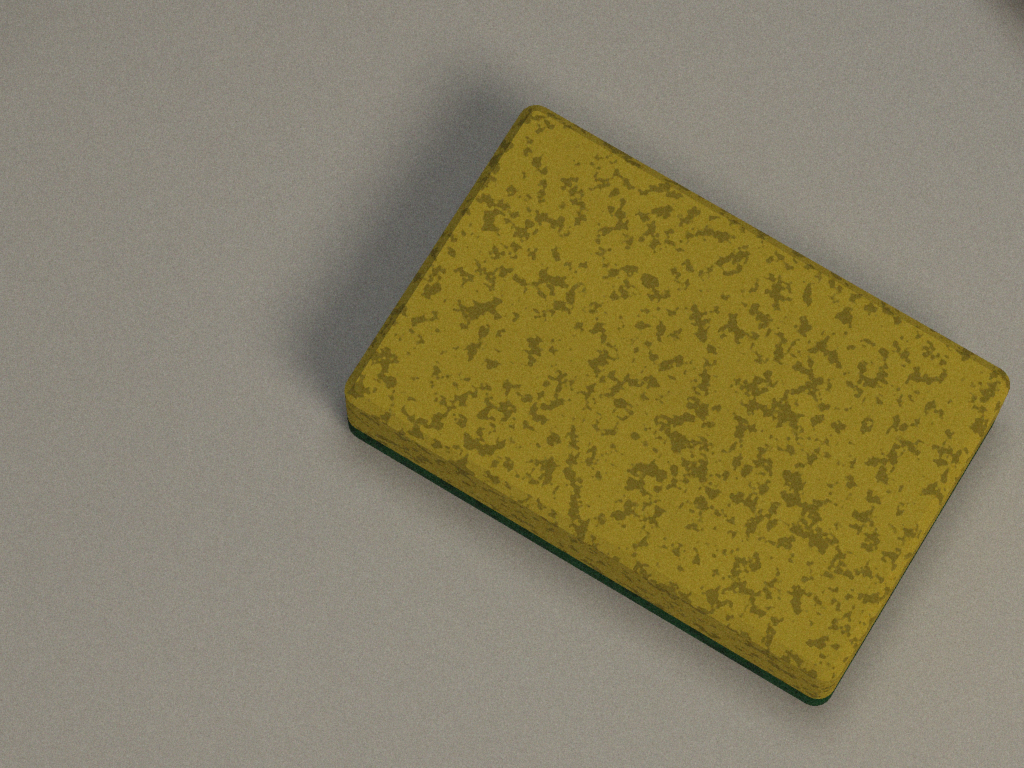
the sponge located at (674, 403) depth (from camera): 77.0 cm
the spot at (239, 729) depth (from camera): 77.9 cm
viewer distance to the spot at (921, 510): 76.5 cm
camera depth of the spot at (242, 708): 78.0 cm
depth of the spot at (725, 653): 78.1 cm
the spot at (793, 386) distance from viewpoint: 77.2 cm
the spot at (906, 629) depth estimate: 78.6 cm
